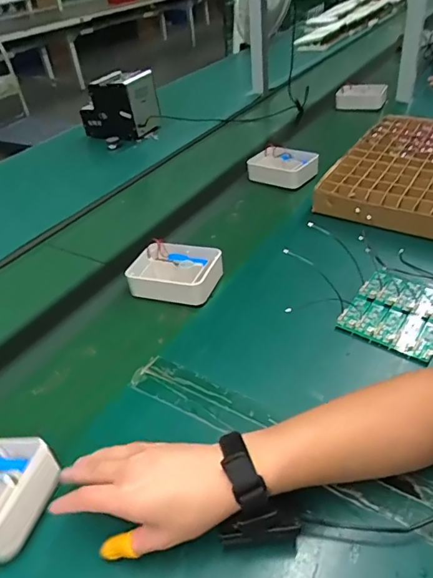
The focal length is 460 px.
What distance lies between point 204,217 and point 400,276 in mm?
381

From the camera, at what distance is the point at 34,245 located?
2.668 feet

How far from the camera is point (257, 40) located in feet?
4.32

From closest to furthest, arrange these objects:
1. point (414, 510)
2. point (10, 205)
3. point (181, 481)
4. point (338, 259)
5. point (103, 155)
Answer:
point (181, 481) < point (414, 510) < point (338, 259) < point (10, 205) < point (103, 155)

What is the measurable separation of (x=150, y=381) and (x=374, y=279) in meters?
0.34

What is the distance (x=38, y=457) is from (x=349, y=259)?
0.45 m

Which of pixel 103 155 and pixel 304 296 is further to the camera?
pixel 103 155

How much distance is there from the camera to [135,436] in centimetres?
59.2

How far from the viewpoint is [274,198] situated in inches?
36.09

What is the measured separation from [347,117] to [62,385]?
1.09 meters

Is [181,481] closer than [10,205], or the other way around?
[181,481]

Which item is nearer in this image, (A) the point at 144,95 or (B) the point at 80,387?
(B) the point at 80,387

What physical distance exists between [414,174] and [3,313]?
2.537 ft

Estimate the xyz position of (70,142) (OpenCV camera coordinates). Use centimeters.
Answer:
(-40.3, -40.4, 127.1)

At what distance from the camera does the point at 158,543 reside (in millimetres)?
378

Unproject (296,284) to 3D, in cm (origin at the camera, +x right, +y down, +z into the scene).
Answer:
(10.4, -0.5, 60.1)

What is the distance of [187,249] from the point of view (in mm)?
731

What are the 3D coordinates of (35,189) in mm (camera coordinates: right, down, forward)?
(-421, -232, 1076)

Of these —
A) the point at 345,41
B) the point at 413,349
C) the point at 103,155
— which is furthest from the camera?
the point at 345,41

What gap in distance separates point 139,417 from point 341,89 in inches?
41.91

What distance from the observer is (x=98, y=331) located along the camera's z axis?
630 mm

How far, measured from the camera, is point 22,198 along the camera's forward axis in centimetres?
104.6

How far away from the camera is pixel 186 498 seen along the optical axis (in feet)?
1.20
